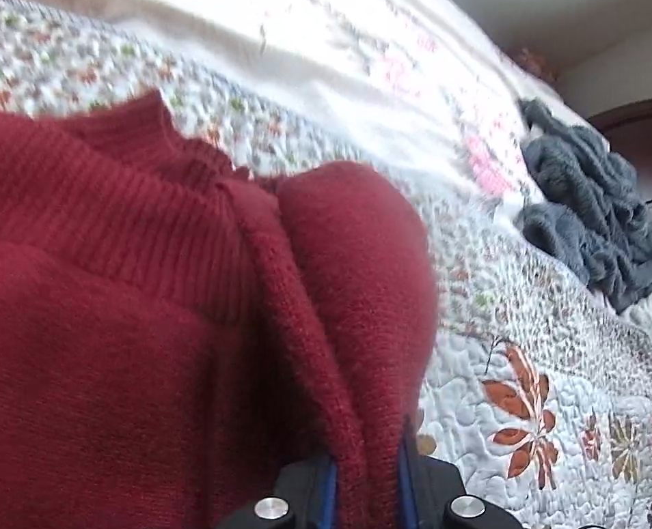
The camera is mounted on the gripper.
nearer of the spot at pixel (x=534, y=448) and the spot at pixel (x=534, y=163): spot at pixel (x=534, y=448)
the spot at pixel (x=534, y=448) → the spot at pixel (x=649, y=420) length (mm): 511
depth reading for the spot at pixel (x=649, y=420) (mm): 578
estimated depth of the spot at pixel (x=134, y=244) (mm): 182
viewer distance to the spot at pixel (x=589, y=365) (mm): 507
